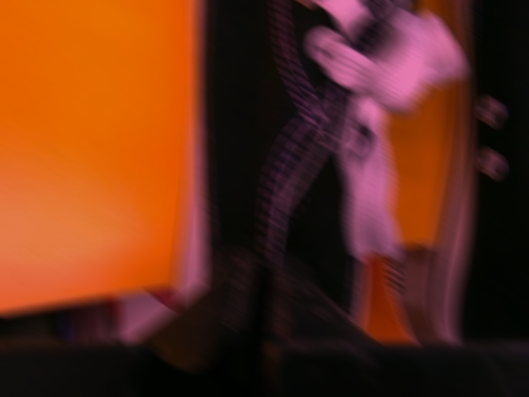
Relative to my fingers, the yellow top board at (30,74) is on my left.
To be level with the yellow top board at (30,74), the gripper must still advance 2.3 inches.
